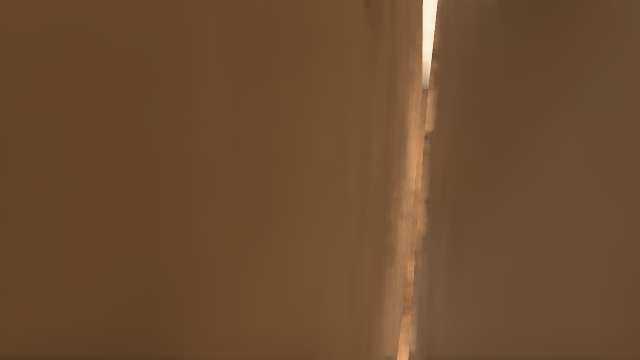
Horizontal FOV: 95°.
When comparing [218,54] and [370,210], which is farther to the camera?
[370,210]

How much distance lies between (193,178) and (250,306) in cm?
7.6

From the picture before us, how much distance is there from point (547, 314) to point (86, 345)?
0.105m

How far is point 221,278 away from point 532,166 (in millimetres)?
113

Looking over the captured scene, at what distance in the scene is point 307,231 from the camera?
0.211 meters

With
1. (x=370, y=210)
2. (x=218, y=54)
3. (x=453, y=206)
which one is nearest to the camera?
(x=218, y=54)

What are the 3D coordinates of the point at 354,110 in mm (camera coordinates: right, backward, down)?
(38, -323, -76)

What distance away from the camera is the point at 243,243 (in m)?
0.133

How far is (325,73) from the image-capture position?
223 mm

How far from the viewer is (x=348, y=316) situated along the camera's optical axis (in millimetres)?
378

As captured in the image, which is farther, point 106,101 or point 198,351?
point 198,351

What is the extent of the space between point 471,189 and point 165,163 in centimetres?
14.8

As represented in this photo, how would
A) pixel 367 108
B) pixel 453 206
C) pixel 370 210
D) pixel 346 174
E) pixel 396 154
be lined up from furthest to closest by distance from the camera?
pixel 396 154 > pixel 370 210 > pixel 367 108 > pixel 346 174 > pixel 453 206

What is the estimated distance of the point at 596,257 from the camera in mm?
46

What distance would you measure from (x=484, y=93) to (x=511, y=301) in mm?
103

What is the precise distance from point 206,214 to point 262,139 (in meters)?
0.049

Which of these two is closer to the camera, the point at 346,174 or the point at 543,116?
the point at 543,116

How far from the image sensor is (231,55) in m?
0.115

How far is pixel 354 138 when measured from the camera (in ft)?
1.095

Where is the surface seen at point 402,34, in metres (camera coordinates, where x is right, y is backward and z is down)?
(0.223, -0.800, -0.394)

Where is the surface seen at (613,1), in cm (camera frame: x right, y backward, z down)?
(4.7, -4.7, -2.9)

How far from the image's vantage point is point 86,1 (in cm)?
6.6

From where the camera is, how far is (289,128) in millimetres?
170
